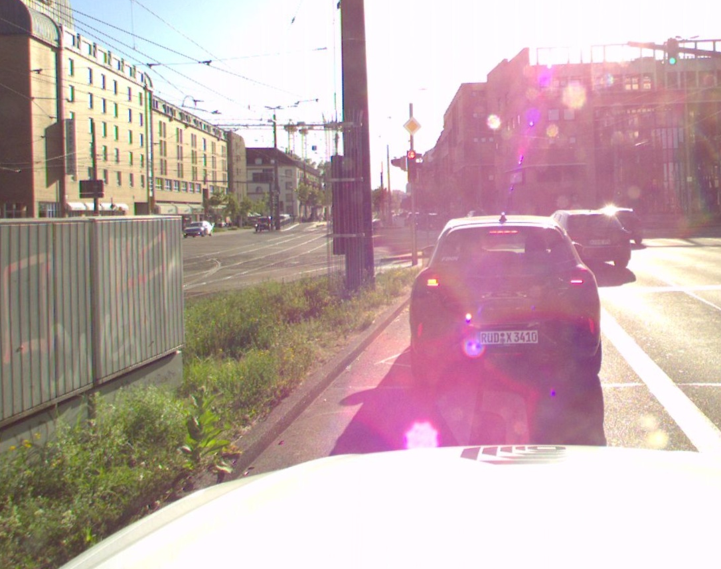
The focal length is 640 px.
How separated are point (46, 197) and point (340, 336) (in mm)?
69344

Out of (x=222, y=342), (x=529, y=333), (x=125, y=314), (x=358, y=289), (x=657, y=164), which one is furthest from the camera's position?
(x=657, y=164)

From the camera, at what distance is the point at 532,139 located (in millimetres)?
70806

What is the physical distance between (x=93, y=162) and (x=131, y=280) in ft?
231

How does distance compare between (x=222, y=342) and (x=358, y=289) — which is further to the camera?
(x=358, y=289)

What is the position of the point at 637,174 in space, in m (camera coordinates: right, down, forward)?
(30.90, -11.92, 66.51)

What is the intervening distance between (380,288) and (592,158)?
6457 centimetres

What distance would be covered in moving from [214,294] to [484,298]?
9.21m

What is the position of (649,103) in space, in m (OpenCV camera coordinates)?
(32.90, -20.08, 66.54)

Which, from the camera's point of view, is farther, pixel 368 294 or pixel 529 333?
pixel 368 294

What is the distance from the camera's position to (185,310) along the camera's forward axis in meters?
5.86

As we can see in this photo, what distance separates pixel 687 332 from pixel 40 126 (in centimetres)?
7180

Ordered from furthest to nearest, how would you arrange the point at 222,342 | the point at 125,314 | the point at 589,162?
1. the point at 589,162
2. the point at 222,342
3. the point at 125,314

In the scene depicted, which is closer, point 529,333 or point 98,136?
point 529,333

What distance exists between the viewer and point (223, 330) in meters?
7.78

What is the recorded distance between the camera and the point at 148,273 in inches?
209

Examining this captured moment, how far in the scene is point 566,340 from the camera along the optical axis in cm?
533

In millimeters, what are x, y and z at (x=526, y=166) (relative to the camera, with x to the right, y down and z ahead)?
(19614, -13483, 72314)

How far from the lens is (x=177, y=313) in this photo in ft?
18.6

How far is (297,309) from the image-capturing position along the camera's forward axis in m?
10.3

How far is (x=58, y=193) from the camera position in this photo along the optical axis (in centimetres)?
7231

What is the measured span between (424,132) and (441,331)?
13290 millimetres

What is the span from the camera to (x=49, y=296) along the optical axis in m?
4.31
